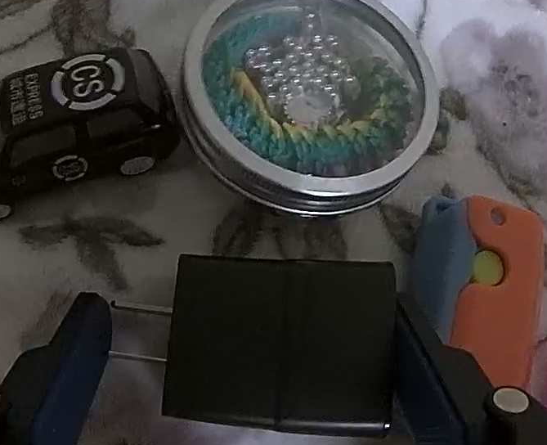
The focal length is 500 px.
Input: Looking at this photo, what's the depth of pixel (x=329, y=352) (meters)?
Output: around 0.107 m
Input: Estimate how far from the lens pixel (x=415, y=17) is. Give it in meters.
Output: around 0.169 m
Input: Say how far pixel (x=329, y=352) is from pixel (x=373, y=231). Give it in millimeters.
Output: around 51 mm
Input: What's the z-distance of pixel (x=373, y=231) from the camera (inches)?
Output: around 5.8 in
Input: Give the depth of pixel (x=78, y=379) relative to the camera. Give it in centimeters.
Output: around 9.1 cm
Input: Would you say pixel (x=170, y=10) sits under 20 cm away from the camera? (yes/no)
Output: yes
